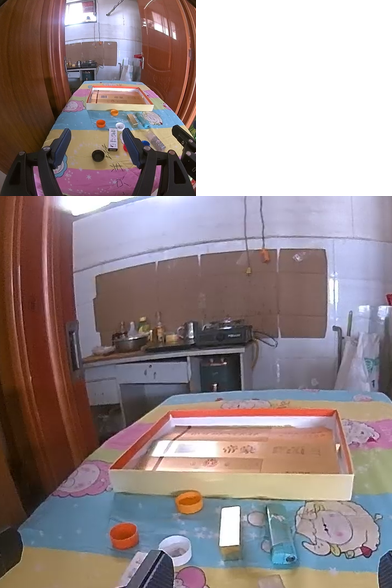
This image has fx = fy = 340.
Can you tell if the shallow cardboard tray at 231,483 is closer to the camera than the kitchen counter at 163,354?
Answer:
Yes.
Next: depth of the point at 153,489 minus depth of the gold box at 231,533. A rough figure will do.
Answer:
5 inches.
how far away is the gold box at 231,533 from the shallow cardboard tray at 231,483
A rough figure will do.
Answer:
3 inches.
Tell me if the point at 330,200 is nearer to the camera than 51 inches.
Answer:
No.
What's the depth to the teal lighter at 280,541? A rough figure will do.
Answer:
11 inches.
